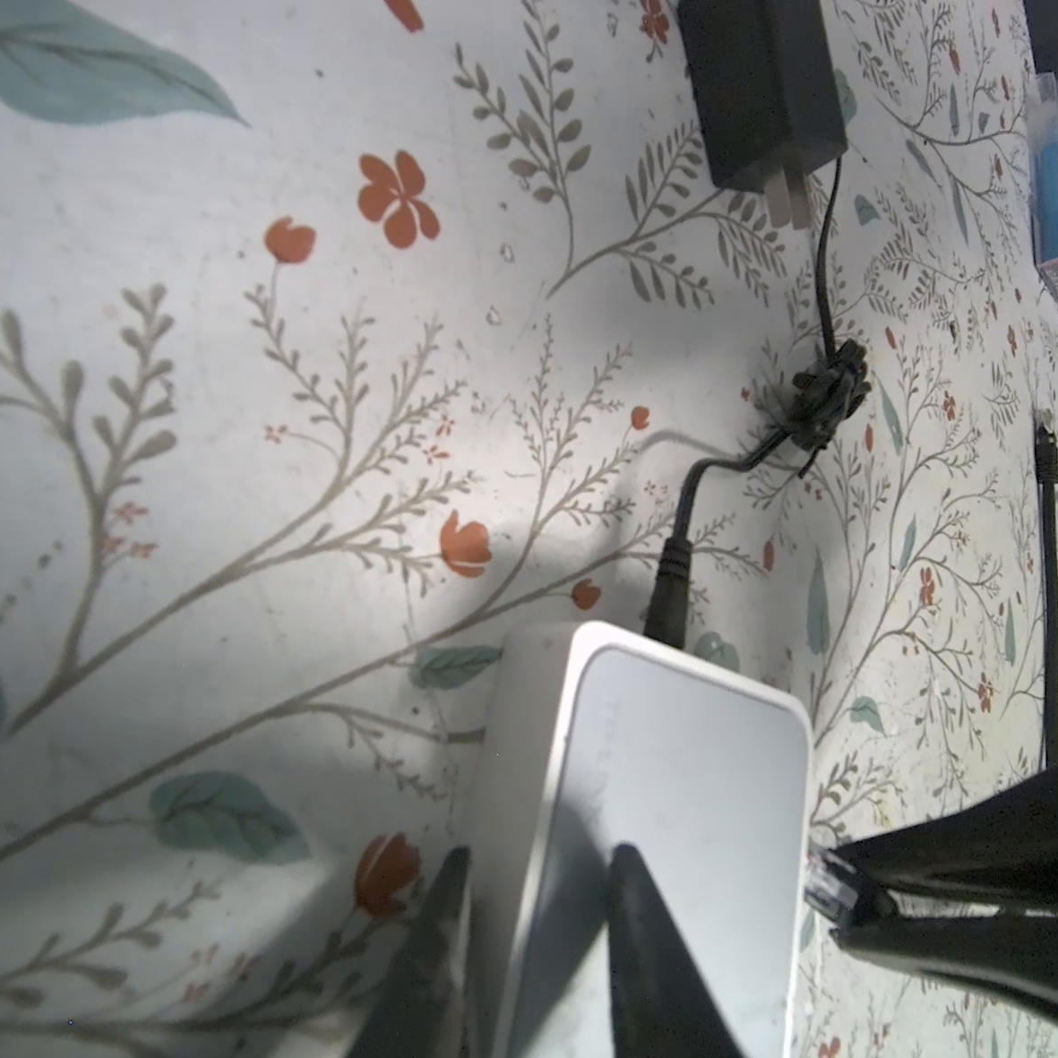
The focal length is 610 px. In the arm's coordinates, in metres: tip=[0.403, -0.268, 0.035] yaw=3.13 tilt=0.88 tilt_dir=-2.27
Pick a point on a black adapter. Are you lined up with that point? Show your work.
Black adapter: at (758, 54)
Spot straight below the gripper: (535, 886)
Offset right in the picture ≈ 0.068 m
Offset up in the picture ≈ 0.178 m
Picture right, in the arm's axes = (cos(yaw), sin(yaw)) = (cos(3.13), sin(3.13)) = (-1.000, 0.012)
Picture up, in the arm's axes = (-sin(yaw), cos(yaw)) = (-0.012, -1.000)
Move = offset right × picture right + offset up × picture up = 0.068 × (-1.000, 0.012) + 0.178 × (-0.012, -1.000) = (-0.070, -0.177) m
Target = tip + move = (0.403, -0.268) + (-0.070, -0.177) = (0.333, -0.445) m
Distance to move = √((-0.070)² + (-0.177)²) = 0.190 m
Lined up (within 0.02 m)? 0.190 ≥ 0.02, so no
